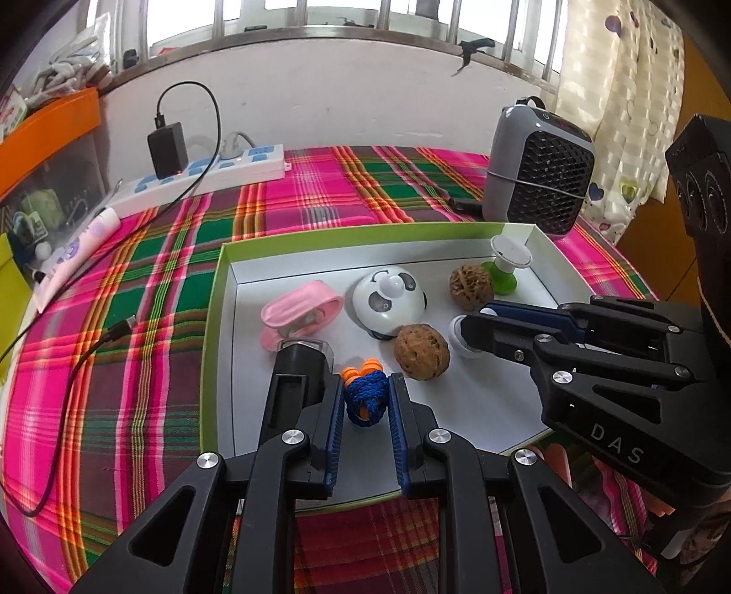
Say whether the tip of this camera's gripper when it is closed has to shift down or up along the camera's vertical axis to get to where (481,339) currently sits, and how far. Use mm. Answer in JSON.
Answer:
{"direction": "up", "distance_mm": 21}

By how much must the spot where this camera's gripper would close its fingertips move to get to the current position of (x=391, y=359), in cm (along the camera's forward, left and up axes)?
(1.8, -1.4, 0.9)

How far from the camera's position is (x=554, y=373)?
75mm

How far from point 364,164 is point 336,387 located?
1.061 ft

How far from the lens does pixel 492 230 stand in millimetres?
193

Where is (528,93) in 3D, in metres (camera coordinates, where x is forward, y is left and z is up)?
(0.406, -0.364, 0.483)

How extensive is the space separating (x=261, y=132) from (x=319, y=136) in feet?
0.337

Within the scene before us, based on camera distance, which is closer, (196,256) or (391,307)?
(391,307)

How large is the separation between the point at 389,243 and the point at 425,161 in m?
0.268

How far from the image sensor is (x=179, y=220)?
23.4cm

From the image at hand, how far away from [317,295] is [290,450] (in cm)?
8.9

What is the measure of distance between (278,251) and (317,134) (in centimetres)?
37.1

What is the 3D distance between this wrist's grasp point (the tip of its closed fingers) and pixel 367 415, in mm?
20

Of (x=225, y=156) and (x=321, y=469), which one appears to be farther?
(x=225, y=156)

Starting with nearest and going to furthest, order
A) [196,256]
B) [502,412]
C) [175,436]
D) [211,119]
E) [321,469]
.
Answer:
[321,469]
[175,436]
[502,412]
[196,256]
[211,119]

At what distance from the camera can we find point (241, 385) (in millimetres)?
131

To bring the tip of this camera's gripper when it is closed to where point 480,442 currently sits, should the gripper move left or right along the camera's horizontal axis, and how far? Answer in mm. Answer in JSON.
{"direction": "right", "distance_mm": 58}

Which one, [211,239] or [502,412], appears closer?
[502,412]

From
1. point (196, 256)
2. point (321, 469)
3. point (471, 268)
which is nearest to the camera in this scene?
point (321, 469)

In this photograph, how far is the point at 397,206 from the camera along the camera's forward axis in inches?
10.35

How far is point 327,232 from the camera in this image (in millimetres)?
164

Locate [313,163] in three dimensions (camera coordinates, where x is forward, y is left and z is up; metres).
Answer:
(0.334, 0.069, 0.196)

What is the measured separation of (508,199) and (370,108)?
1.124ft

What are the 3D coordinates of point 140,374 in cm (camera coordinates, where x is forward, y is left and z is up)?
(12.7, 13.6, -3.9)

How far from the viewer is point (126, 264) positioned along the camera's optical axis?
0.189m

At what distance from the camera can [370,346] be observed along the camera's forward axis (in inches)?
6.04

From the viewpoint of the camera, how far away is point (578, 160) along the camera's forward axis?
0.572 ft
